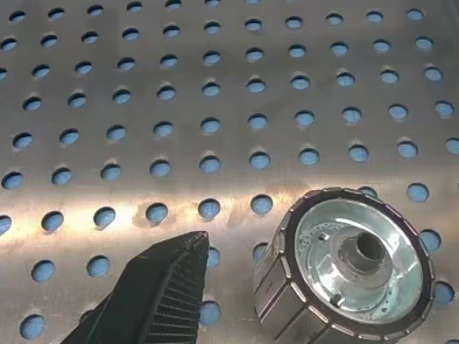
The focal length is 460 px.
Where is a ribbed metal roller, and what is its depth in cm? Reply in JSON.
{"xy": [345, 279], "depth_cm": 10.0}
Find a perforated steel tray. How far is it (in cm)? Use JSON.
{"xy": [268, 54], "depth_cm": 17.7}
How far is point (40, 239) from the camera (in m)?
0.140
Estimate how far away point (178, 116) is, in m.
0.162
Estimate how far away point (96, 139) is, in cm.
15.8
